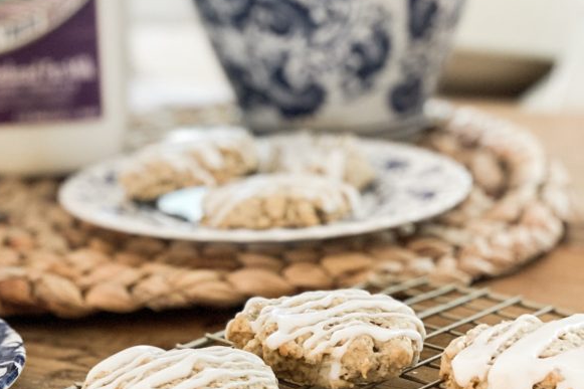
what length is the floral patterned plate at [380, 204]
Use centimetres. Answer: 18.9 cm
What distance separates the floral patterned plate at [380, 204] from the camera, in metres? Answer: 0.992 m
